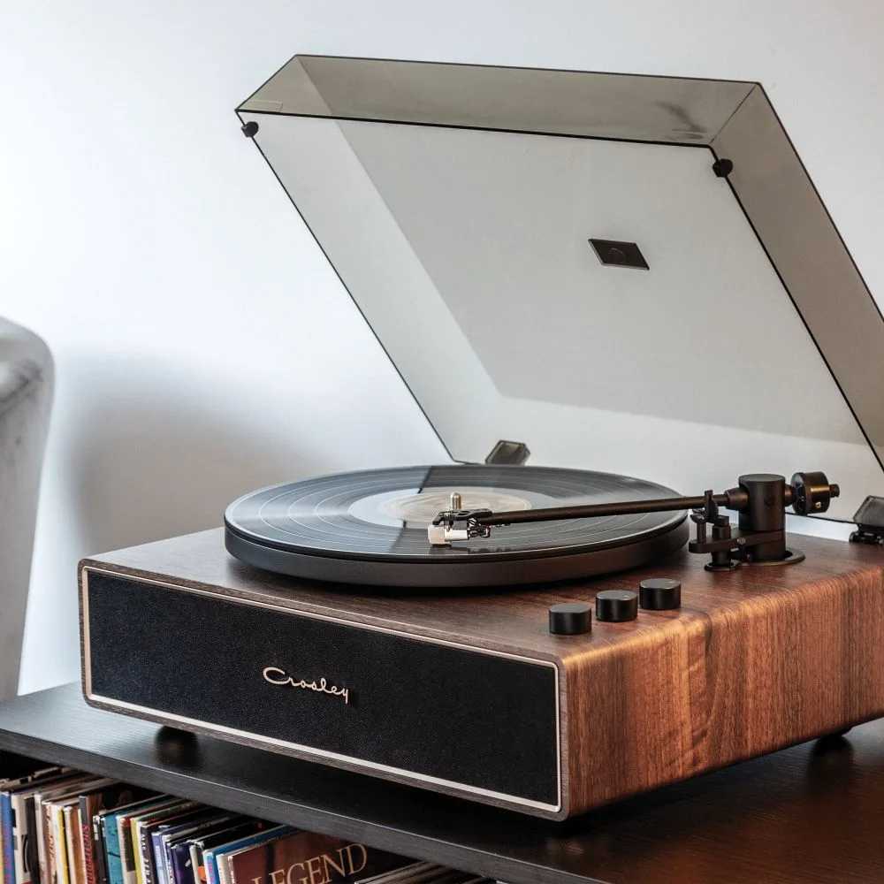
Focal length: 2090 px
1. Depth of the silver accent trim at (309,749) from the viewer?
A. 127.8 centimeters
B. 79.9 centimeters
A
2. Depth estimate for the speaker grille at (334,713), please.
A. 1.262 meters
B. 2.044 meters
A
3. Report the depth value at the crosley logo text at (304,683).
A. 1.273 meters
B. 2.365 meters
A
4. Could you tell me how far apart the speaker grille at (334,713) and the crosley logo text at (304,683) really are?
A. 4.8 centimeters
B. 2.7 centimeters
B
